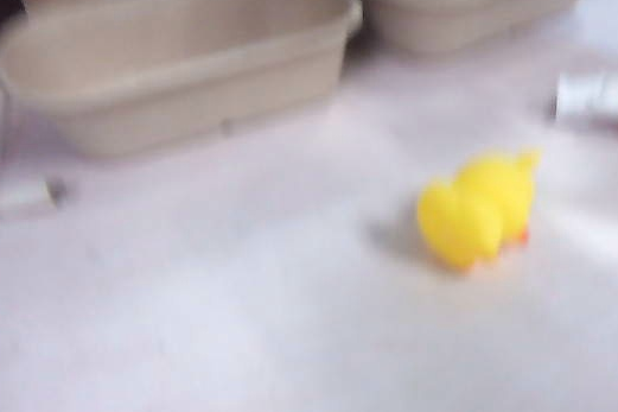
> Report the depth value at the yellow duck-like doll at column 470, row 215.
201 millimetres.
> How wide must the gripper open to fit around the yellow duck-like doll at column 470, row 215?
48 millimetres.
